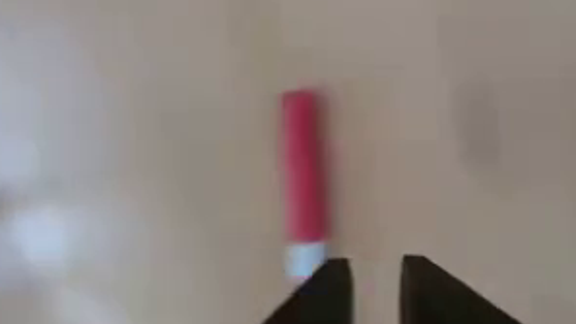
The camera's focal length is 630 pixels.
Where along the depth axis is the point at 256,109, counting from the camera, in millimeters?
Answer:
222 mm
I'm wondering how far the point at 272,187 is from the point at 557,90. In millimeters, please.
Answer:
103 mm
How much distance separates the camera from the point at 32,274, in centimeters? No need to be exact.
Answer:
33 cm
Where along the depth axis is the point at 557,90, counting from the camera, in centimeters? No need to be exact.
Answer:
16 cm
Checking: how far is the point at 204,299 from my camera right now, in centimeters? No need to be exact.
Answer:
26 cm
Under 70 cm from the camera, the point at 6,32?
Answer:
yep
